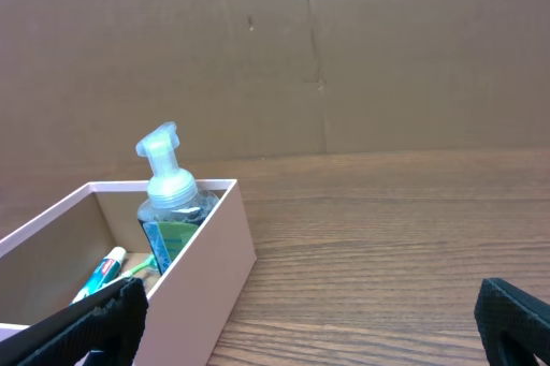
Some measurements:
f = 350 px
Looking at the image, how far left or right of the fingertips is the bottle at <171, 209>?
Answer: 123mm left
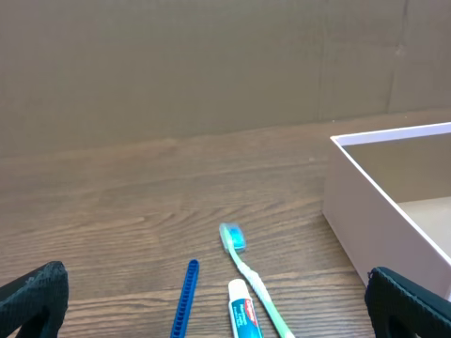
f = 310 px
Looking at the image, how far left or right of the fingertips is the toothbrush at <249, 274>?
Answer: 28mm right
